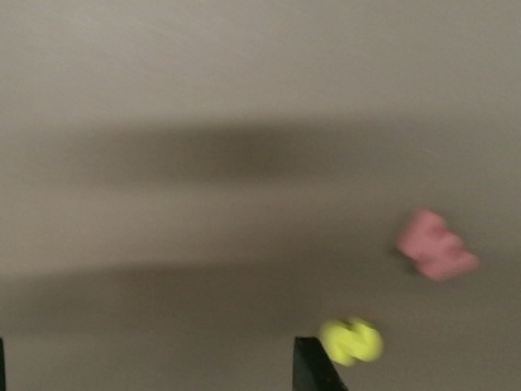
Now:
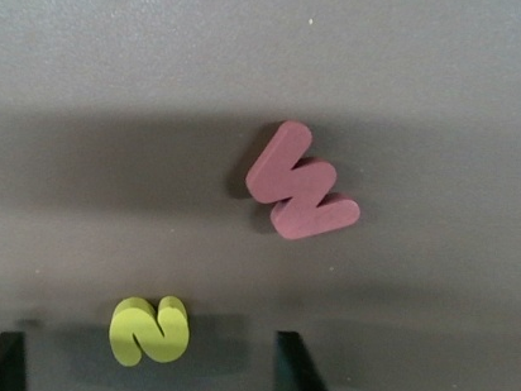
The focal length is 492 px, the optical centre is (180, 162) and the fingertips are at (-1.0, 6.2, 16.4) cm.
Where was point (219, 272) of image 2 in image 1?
[388, 301]
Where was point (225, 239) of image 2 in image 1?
[389, 280]
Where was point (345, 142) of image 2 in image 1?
[461, 218]
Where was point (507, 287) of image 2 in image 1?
out of view
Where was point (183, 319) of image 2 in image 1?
[376, 336]
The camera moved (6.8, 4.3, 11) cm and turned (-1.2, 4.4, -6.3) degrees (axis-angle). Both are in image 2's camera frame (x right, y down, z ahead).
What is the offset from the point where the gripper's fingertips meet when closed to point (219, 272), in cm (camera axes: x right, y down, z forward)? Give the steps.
Match in image 1: (388, 301)
Lens distortion: small
Without the rotation = (388, 301) rotated by (1.2, -4.4, 6.3) degrees = (329, 305)
Disparity in x = 329 - 219 = 110 px
Pixels from centre = 329 - 180 = 149 px
Depth = (focal length × move right - pixels from centre × move ahead) / disparity = (492 × 6.8 - 149 × 11) / 110 = (3345.6 - 1639) / 110 = 1706.6 / 110 = 15.5 cm
Right of the camera = (x - centre x) × depth / focal length = (219 - 180) × 15.5 / 492 = 1.2 cm
Down from the camera = (y - centre y) × depth / focal length = (272 - 162) × 15.5 / 492 = 3.5 cm
From the fingertips = (right, down, depth) - fingertips = (1.2, 3.5, 15.5) - (-1.0, 6.2, 16.4) = (2.2, -2.7, -0.9) cm
Would closing now pinch that exact spot? no
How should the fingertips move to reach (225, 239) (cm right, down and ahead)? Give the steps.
Match in image 1: (389, 280)
Lens distortion: small
Without the rotation = (389, 280) rotated by (1.2, -4.4, 6.3) degrees = (332, 285)
Disparity in x = 332 - 225 = 107 px
Pixels from centre = 332 - 180 = 152 px
Depth = (focal length × move right - pixels from centre × move ahead) / disparity = (492 × 6.8 - 152 × 11) / 107 = (3345.6 - 1672) / 107 = 1673.6 / 107 = 15.6 cm
Right of the camera = (x - centre x) × depth / focal length = (225 - 180) × 15.6 / 492 = 1.4 cm
Down from the camera = (y - centre y) × depth / focal length = (239 - 162) × 15.6 / 492 = 2.4 cm
From the fingertips = (right, down, depth) - fingertips = (1.4, 2.4, 15.6) - (-1.0, 6.2, 16.4) = (2.4, -3.8, -0.8) cm
Would closing now pinch that exact spot? no
